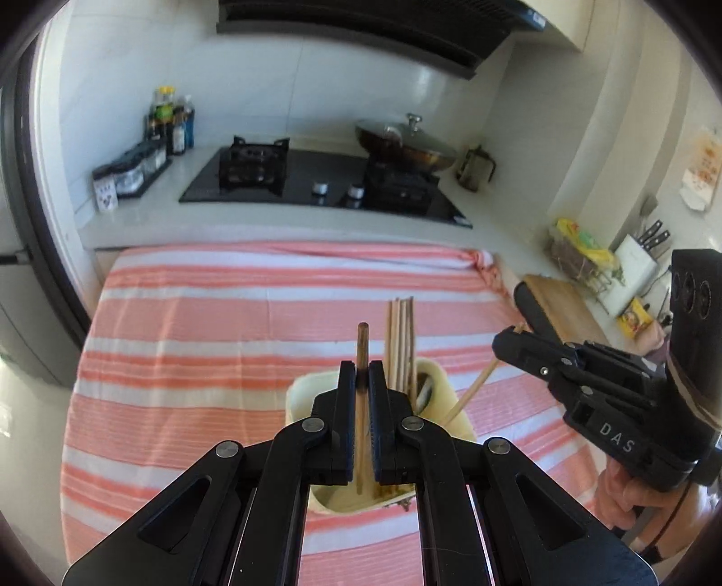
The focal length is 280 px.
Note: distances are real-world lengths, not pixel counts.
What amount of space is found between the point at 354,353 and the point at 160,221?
0.454 meters

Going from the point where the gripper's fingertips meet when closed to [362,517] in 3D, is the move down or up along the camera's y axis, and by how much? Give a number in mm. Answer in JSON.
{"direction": "down", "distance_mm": 214}

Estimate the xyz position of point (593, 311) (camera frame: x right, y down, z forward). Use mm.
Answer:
(687, 38, 599)

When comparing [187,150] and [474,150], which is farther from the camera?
[474,150]

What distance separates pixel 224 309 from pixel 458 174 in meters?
1.041

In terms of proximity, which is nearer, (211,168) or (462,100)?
(211,168)

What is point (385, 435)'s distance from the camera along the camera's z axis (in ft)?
0.238

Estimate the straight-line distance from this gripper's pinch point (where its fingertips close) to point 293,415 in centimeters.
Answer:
11.3

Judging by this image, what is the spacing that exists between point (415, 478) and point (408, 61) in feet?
3.664

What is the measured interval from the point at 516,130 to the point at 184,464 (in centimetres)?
124.2

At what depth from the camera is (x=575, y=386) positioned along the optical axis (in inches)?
3.84

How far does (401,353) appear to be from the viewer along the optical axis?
250mm

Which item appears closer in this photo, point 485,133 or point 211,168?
point 211,168

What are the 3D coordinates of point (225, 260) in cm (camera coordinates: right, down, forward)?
(-24.1, -6.8, 46.1)

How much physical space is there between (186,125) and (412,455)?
1033 millimetres

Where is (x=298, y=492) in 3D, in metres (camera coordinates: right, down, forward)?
(-0.014, 0.047, 0.054)

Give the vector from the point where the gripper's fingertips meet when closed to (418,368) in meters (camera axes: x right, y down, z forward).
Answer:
(0.063, 0.039, 0.149)

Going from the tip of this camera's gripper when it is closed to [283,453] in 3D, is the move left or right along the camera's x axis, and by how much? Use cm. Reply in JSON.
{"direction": "left", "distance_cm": 2.0}

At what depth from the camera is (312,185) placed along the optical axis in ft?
2.140

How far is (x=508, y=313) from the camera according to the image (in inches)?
22.19

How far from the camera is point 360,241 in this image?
554 millimetres

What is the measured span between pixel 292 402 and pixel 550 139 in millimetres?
992

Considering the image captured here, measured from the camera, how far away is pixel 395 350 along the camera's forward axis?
9.83 inches

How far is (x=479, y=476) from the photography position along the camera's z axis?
6.1 cm

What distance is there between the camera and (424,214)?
68.5 cm

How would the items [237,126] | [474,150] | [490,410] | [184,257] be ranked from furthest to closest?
[474,150]
[237,126]
[184,257]
[490,410]

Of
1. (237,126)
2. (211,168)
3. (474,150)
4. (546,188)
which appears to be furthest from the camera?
(474,150)
